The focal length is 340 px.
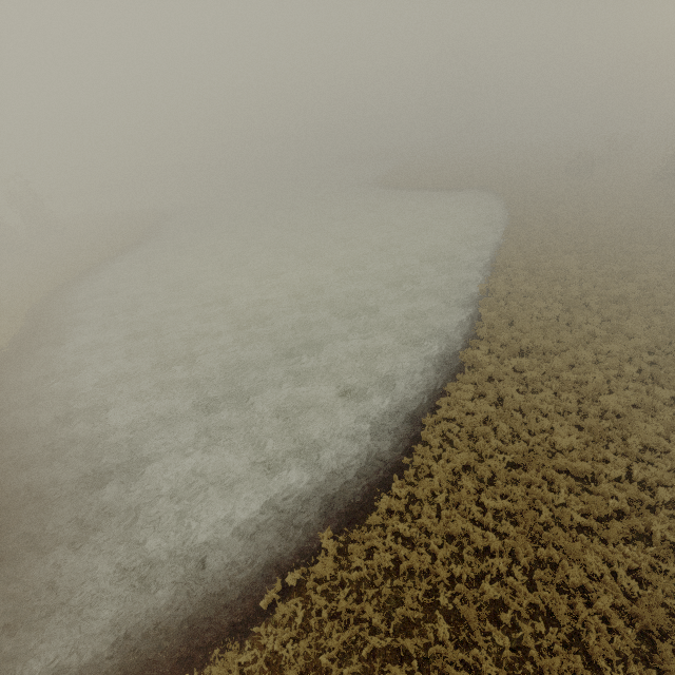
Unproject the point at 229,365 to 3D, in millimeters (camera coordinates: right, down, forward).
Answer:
(-6131, 1585, 19141)

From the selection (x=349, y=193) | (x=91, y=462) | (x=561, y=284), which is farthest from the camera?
(x=349, y=193)

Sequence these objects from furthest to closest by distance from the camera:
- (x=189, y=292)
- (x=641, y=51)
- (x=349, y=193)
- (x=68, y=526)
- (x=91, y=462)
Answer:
(x=641, y=51) → (x=349, y=193) → (x=189, y=292) → (x=91, y=462) → (x=68, y=526)

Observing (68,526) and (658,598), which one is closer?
(658,598)

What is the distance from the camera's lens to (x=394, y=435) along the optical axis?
13.8m

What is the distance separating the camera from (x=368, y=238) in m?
34.3

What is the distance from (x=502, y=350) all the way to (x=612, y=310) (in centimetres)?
689

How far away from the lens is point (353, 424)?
14648mm

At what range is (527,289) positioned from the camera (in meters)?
21.1

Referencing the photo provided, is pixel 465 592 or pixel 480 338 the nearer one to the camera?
pixel 465 592

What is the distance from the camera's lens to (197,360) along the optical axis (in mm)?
19875

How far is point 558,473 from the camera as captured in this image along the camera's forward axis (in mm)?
11688

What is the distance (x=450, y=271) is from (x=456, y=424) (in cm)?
1520

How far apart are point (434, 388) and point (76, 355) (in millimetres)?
21838

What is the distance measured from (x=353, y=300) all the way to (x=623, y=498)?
1738 cm

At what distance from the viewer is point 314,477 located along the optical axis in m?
12.7

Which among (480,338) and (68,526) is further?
(480,338)

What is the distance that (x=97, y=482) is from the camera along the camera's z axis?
13.5 metres
